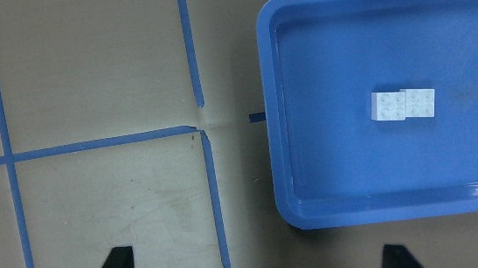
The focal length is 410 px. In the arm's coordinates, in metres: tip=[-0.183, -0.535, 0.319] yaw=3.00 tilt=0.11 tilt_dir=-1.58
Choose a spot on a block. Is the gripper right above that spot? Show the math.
Block: at (388, 105)
Spot straight below the gripper: (245, 150)
Error right in the image ≈ 0.162 m
Error up in the image ≈ 0.051 m
Image right, in the arm's axes = (cos(yaw), sin(yaw)) = (cos(3.00), sin(3.00)) = (-0.990, 0.141)
Image up, in the arm's axes = (-sin(yaw), cos(yaw)) = (-0.141, -0.990)
Move = error right × image right + error up × image up = 0.162 × (-0.990, 0.141) + 0.051 × (-0.141, -0.990) = (-0.168, -0.028) m
New position = tip + move = (-0.183, -0.535) + (-0.168, -0.028) = (-0.351, -0.563) m
Distance to move = √((-0.168)² + (-0.028)²) = 0.170 m
Lined up (within 0.02 m)? 0.170 ≥ 0.02, so no
